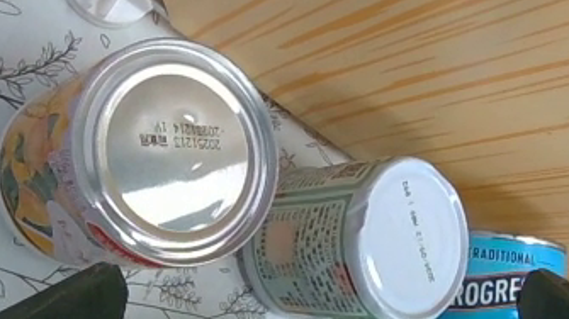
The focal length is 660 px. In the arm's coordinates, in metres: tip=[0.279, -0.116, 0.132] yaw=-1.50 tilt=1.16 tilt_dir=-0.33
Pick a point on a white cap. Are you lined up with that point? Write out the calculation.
White cap: at (406, 236)
Where the gripper would land if lowered straight down: (92, 281)
Error right in the picture ~ 0.091 m
Error up in the picture ~ 0.018 m
Picture right, in the arm's axes = (cos(yaw), sin(yaw)) = (cos(-1.50), sin(-1.50)) = (0.071, -0.997)
Picture up, in the arm's axes = (-sin(yaw), cos(yaw)) = (0.997, 0.071)
Move = error right * picture right + error up * picture up = 0.091 * (0.071, -0.997) + 0.018 * (0.997, 0.071) = (0.024, -0.089) m
New position = tip + move = (0.279, -0.116) + (0.024, -0.089) = (0.303, -0.205) m
Length of the move = sqrt(0.024**2 + (-0.089)**2) = 0.092 m
Lined up (within 0.02 m)? 0.092 >= 0.02, so no
